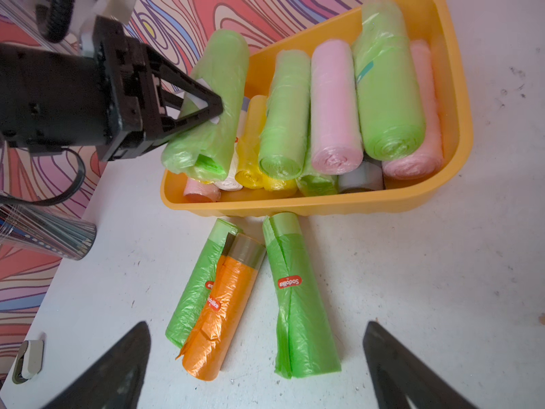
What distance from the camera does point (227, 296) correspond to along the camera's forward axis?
257 mm

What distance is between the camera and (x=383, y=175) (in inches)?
9.93

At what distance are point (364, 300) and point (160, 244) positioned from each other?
332 mm

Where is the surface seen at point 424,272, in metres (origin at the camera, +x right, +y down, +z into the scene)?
(0.140, 0.058, 0.223)

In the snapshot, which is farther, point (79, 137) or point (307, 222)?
point (307, 222)

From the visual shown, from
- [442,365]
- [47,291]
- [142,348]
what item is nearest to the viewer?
[142,348]

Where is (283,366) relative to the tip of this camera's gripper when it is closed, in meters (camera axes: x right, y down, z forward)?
(0.015, 0.080, 0.104)

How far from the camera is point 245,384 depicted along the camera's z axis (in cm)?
24.8

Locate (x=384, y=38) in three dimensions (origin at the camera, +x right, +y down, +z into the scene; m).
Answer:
(0.106, -0.148, 0.228)

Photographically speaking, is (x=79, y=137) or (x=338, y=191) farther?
(x=338, y=191)

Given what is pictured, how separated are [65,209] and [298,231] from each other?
666mm

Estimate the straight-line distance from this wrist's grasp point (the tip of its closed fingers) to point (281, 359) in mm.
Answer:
130

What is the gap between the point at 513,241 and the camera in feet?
0.680

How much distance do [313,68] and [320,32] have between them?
0.101m

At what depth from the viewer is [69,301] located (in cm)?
44.4

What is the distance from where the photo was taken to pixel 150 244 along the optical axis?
0.405 meters

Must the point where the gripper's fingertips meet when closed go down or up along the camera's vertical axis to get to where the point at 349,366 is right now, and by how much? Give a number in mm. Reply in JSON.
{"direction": "down", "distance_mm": 89}

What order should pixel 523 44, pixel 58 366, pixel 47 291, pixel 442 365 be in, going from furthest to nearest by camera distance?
pixel 47 291 → pixel 58 366 → pixel 523 44 → pixel 442 365

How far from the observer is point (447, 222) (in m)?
0.231

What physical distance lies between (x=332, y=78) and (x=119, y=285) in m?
0.458

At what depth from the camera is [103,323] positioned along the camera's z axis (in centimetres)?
37.8

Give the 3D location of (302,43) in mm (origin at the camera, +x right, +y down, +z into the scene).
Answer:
(42, -216, 333)

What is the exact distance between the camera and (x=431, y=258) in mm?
225

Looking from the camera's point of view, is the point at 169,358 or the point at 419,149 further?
the point at 169,358

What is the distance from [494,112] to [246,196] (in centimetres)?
29.5

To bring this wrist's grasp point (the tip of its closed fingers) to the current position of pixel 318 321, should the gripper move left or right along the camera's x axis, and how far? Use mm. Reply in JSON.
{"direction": "right", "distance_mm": 48}

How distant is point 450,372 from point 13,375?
0.685m
